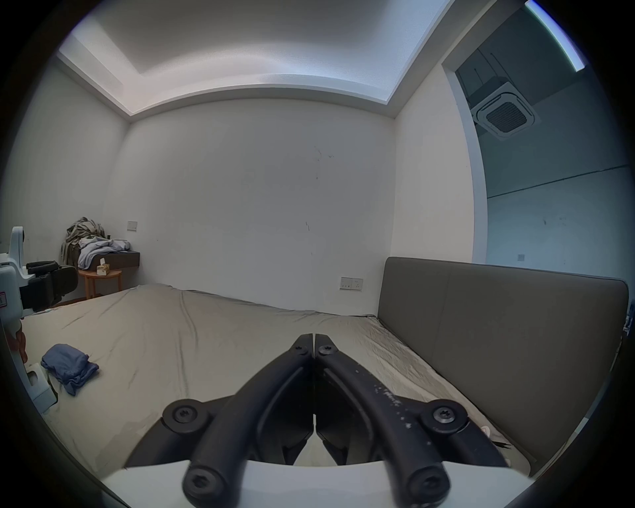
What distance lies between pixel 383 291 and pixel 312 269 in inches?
22.28

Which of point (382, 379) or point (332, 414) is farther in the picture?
point (382, 379)

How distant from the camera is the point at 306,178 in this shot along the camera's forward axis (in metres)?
1.392

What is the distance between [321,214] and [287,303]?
2.408 feet

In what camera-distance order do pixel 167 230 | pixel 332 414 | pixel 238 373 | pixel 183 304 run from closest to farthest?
pixel 332 414 → pixel 238 373 → pixel 183 304 → pixel 167 230

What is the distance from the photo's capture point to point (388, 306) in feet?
4.050

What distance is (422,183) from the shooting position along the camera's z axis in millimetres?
1043

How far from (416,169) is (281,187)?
101.8 centimetres

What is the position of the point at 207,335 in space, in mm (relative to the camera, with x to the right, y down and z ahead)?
(-535, 394, 754)

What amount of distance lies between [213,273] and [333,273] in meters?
0.963

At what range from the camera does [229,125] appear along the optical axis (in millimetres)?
1332

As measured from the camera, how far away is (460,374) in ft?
1.560

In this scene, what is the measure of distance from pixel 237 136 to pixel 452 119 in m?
1.626

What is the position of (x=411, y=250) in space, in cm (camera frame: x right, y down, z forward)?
(62.0, -2.4, 113.8)

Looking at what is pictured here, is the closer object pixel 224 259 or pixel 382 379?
pixel 382 379

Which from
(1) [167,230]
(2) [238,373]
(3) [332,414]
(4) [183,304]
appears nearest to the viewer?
(3) [332,414]

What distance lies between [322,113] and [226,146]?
0.909m

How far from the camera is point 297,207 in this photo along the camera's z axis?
4.568ft

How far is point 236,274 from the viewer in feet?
4.498

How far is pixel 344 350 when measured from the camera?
0.858 metres

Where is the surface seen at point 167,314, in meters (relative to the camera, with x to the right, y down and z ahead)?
(-0.874, 0.347, 0.823)

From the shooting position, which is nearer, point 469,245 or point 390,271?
point 469,245

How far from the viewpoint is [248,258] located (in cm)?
137.5
